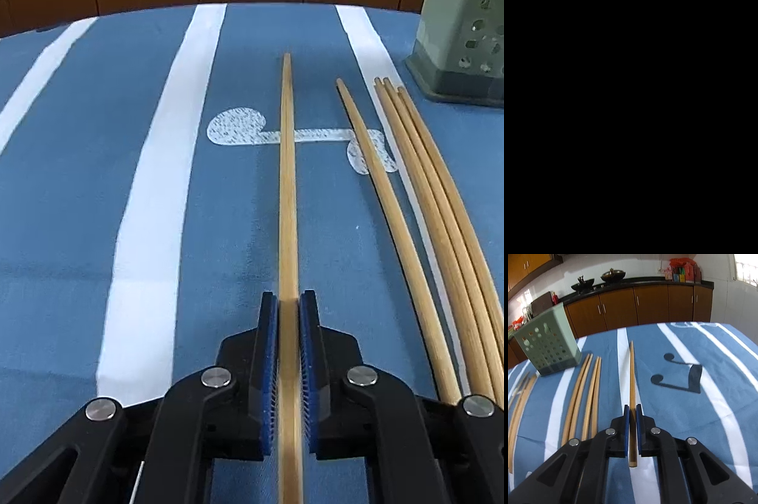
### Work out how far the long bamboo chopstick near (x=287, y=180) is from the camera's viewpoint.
Approximately 0.163 m.

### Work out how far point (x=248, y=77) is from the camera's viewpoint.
Approximately 0.225 m.

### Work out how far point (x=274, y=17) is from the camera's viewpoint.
Approximately 0.278 m.

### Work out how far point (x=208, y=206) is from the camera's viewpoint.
Approximately 0.168 m.

